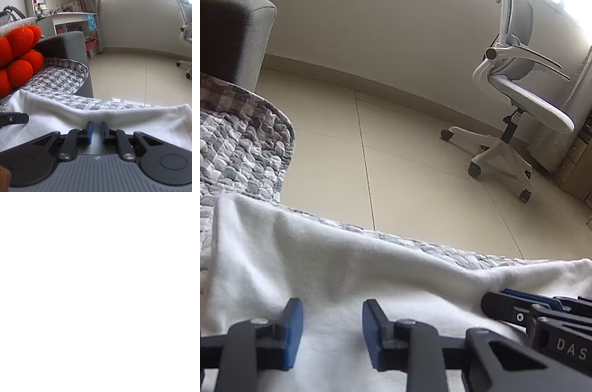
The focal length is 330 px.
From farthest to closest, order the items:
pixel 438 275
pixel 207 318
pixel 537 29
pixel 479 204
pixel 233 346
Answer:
pixel 537 29 > pixel 479 204 > pixel 438 275 > pixel 207 318 > pixel 233 346

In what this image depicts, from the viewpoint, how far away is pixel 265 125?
42.6cm

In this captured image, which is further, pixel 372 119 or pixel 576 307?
pixel 372 119

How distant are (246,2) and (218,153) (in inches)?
8.54

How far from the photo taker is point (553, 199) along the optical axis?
187.8 cm

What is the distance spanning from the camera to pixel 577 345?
14.9cm

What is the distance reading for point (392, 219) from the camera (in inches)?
40.79

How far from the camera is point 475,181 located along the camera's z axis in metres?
1.54

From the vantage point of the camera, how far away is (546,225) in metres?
1.53

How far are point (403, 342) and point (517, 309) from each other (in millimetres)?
135

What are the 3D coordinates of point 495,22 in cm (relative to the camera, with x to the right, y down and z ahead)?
(65.5, -107.1, 181.6)

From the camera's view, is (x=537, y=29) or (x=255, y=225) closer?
(x=255, y=225)

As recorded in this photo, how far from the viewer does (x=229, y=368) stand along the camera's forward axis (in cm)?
6.4

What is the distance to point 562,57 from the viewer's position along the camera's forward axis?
6.330 feet

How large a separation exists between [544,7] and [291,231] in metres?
2.24

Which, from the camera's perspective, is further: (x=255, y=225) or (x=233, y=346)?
(x=255, y=225)

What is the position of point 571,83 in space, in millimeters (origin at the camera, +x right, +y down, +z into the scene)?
(1230, -787, 1984)

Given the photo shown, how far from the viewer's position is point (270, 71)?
5.681ft

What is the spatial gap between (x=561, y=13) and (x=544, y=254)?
1.60 meters

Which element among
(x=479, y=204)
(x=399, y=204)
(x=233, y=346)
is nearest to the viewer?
(x=233, y=346)

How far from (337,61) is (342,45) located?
10.4 cm

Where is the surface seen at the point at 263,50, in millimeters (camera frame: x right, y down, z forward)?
(-215, -258, 505)

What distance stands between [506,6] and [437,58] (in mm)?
658
